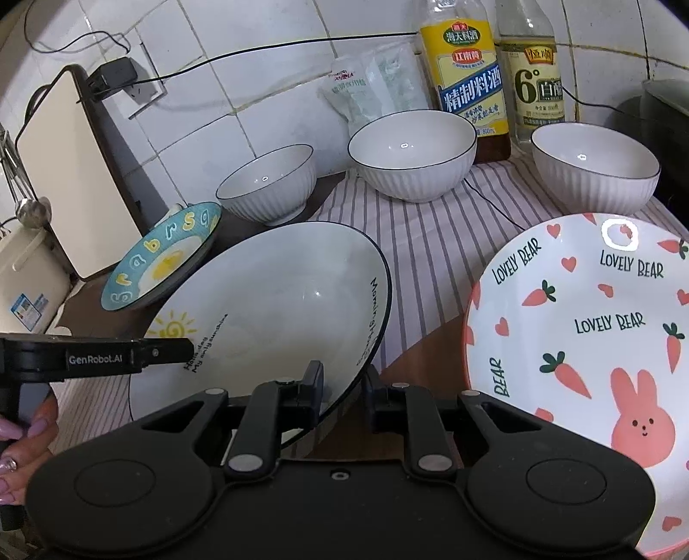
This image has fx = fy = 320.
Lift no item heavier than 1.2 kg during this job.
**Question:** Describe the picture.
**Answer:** A black gripper is in front of several plates and bowls on a striped cloth, with two bottles, a plastic bag and a white tiled wall behind.

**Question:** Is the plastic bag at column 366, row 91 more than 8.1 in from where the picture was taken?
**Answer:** yep

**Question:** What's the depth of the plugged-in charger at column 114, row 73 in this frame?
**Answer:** 10.3 in

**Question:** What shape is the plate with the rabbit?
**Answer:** Round

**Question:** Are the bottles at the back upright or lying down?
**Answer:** Upright

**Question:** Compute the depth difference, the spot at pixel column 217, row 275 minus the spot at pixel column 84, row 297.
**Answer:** -7.5 in

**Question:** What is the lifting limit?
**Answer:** 1.2 kg

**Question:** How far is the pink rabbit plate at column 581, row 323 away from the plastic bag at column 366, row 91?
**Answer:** 12.4 in

